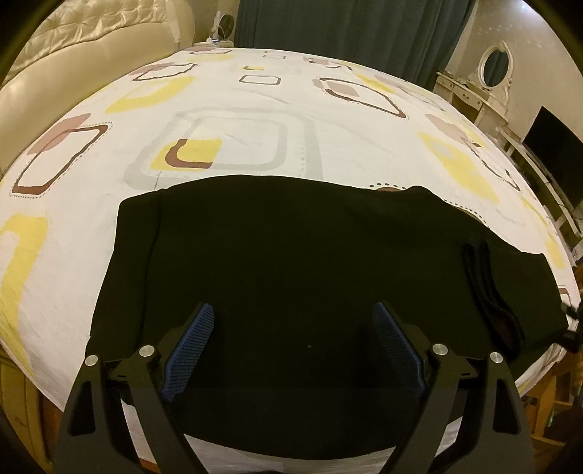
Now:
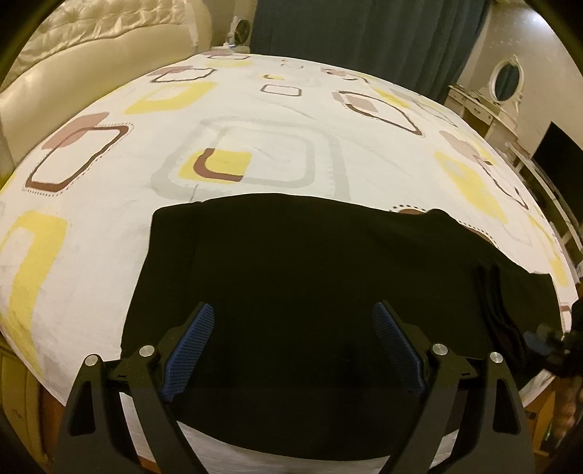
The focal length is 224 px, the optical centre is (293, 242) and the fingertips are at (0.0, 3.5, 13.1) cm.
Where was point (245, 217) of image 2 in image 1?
[205, 199]
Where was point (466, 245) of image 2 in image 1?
[453, 224]
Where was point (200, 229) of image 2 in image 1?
[162, 214]
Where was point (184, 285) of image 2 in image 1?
[145, 270]
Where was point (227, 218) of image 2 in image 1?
[188, 202]
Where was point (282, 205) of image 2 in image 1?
[247, 187]
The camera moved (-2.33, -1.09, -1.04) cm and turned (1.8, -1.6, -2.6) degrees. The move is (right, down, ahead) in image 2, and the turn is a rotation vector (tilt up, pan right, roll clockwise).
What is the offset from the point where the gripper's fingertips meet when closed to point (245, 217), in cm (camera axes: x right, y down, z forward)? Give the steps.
Match in image 1: (205, 199)
Lens distortion: too large to triangulate
Depth: about 17.6 cm
Right of the camera: about -3.9 cm
Down from the camera: about -2.1 cm
From the fingertips = (right, down, depth) - fingertips = (-3.9, -2.1, 17.6) - (0.0, 3.5, 13.1) = (-3.9, -5.6, 4.5) cm
If I closed now, would that point be between the fingertips? no
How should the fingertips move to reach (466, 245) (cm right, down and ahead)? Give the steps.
Match in image 1: (453, 224)
Lens distortion: too large to triangulate
Depth: about 20.9 cm
Right of the camera: about 20.6 cm
Down from the camera: about 0.4 cm
From the fingertips = (right, down, depth) - fingertips = (20.6, 0.4, 20.9) - (0.0, 3.5, 13.1) = (20.6, -3.1, 7.8) cm
If I closed now, would that point be between the fingertips? no
